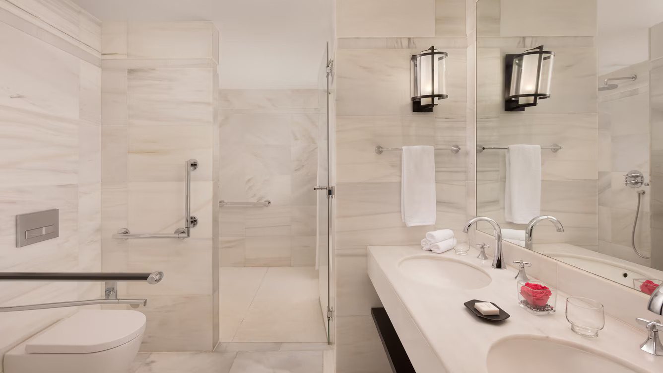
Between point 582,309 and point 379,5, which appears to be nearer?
point 582,309

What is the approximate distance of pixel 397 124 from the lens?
5.82 ft

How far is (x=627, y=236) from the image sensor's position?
2.86 feet

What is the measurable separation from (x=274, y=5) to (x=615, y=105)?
180 cm

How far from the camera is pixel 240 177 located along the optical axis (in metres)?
3.88

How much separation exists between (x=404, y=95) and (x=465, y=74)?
1.27ft

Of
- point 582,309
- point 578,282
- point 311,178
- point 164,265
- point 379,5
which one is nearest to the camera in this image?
point 582,309

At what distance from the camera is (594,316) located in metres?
0.78

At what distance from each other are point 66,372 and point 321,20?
2.42 meters

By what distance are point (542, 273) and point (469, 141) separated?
2.75ft

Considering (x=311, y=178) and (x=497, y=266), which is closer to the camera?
(x=497, y=266)

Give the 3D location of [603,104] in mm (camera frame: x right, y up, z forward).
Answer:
(826, 250, 928)

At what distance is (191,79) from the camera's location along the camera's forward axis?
2096 millimetres

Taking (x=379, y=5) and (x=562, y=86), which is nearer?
(x=562, y=86)

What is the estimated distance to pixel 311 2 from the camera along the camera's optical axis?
1900mm

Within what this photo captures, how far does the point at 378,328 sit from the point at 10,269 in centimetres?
185

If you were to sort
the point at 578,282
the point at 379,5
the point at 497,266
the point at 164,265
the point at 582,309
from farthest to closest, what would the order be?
the point at 164,265
the point at 379,5
the point at 497,266
the point at 578,282
the point at 582,309

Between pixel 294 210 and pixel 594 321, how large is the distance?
131 inches

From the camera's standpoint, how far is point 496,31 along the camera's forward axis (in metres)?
1.51

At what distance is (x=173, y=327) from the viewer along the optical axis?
2141 mm

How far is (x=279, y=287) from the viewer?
10.7 feet

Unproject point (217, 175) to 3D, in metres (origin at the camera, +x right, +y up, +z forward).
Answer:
(-0.82, 0.08, 2.21)

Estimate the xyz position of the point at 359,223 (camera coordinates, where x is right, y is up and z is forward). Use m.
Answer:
(0.16, -0.21, 1.78)
